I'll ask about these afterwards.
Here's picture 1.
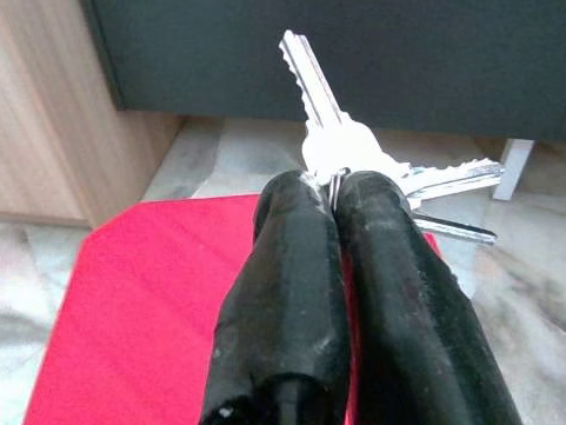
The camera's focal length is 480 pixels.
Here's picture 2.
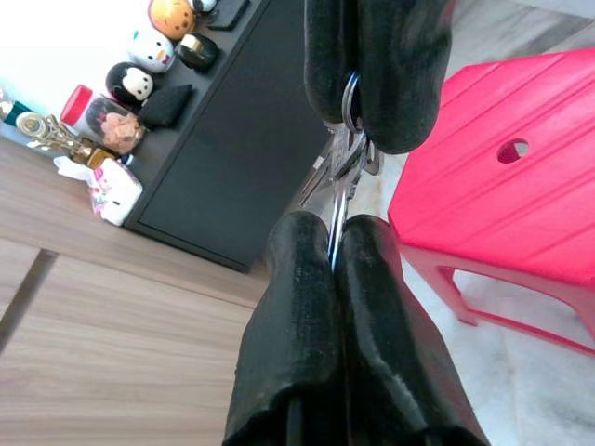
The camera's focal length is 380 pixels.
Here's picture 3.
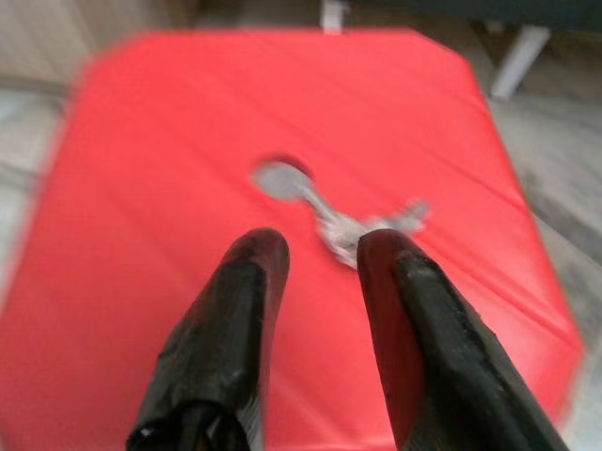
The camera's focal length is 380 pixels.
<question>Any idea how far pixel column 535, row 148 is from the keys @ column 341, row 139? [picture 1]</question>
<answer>1135mm</answer>
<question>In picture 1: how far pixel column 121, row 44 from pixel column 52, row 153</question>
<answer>208mm</answer>
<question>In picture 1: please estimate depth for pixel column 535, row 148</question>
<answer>1080mm</answer>
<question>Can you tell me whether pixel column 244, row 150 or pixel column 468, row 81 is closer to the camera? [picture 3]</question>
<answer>Pixel column 244, row 150</answer>
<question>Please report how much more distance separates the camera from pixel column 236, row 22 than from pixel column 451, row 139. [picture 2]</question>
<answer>312mm</answer>
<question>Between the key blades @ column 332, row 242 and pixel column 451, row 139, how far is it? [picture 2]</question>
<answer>438mm</answer>
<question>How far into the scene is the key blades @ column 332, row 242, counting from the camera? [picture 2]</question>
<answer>89mm</answer>
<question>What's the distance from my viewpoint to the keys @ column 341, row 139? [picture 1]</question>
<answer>114mm</answer>
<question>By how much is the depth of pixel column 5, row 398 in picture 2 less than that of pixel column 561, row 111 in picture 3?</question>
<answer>270mm</answer>
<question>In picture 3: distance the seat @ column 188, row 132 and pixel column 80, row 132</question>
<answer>60mm</answer>
